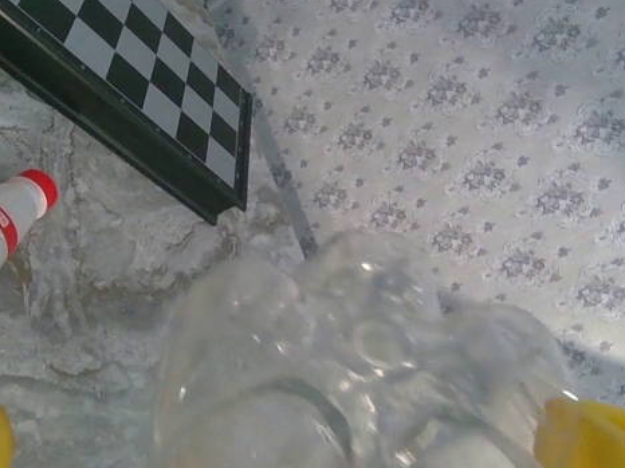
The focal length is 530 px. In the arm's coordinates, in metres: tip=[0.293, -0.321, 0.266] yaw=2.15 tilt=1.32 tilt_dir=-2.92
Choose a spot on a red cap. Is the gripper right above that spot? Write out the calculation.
Red cap: pixel (44, 184)
Spot straight below the gripper: left of the picture
Error right in the picture: about 0.033 m
Error up in the picture: about 0.214 m
Picture right, in the arm's axes = (cos(yaw), sin(yaw)) = (cos(2.15), sin(2.15)) = (-0.547, 0.837)
Picture up, in the arm's axes = (-sin(yaw), cos(yaw)) = (-0.837, -0.547)
Move = error right * picture right + error up * picture up = 0.033 * (-0.547, 0.837) + 0.214 * (-0.837, -0.547) = (-0.197, -0.089) m
Target = tip + move = (0.293, -0.321) + (-0.197, -0.089) = (0.096, -0.410) m
Distance to move = sqrt((-0.197)^2 + (-0.089)^2) = 0.216 m
Lined up (within 0.02 m)? 0.216 >= 0.02, so no
